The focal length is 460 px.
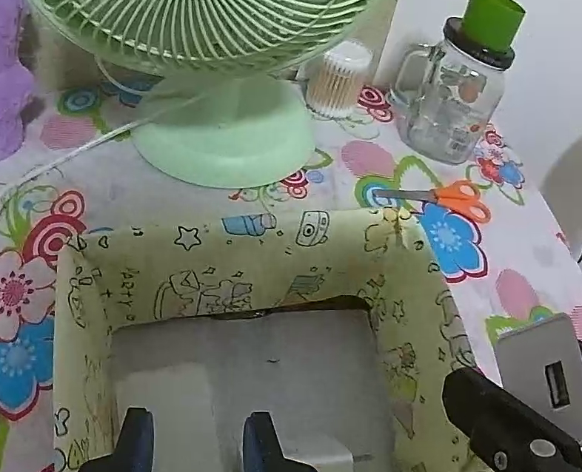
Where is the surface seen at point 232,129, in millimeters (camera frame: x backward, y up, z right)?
(-395, 95, -49)

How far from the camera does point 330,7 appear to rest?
0.758 ft

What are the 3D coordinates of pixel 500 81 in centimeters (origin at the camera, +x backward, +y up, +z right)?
(-38.7, 15.1, 20.4)

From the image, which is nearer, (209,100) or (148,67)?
(148,67)

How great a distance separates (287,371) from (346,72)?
292mm

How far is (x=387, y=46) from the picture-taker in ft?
1.666

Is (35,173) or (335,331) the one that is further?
(35,173)

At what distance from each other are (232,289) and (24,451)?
165 mm

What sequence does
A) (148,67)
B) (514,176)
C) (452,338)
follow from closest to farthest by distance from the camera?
(452,338), (148,67), (514,176)

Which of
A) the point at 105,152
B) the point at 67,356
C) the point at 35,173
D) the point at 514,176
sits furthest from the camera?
the point at 514,176

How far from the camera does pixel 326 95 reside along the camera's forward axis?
454 millimetres

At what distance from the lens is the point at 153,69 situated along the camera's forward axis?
0.890 ft

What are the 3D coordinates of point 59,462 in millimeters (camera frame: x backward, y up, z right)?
(-143, -87, -88)

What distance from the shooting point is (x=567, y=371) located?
10.8 cm

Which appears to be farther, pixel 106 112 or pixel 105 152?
pixel 106 112

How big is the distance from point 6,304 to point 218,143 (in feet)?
0.711

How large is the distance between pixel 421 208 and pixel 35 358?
348mm

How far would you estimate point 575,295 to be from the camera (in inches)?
15.69

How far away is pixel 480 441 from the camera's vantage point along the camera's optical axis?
0.111 meters

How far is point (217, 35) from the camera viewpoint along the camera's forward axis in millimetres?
235

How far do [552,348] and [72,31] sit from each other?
0.288 meters

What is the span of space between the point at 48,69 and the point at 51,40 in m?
0.037

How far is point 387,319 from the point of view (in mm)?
277
